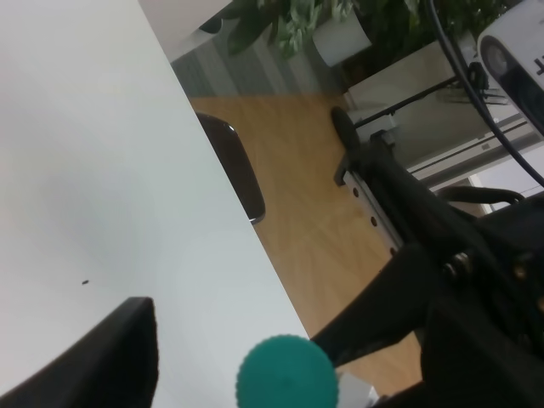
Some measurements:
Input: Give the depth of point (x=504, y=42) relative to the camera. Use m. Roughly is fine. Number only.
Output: 0.16
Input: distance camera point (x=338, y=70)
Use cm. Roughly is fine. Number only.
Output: 416
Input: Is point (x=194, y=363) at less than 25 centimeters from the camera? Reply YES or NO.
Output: NO.
